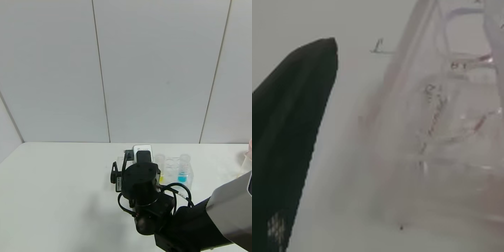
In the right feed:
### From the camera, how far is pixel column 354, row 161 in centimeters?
25 centimeters

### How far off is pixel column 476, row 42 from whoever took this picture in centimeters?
27 centimeters

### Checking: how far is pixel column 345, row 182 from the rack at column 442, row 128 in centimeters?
6 centimeters

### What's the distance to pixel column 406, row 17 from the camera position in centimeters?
30 centimeters

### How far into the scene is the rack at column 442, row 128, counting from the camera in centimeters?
24 centimeters

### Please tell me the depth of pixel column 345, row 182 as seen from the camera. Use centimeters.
24 centimeters

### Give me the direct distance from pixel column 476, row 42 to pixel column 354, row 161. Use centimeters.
10 centimeters

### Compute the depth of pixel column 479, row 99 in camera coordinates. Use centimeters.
25 centimeters

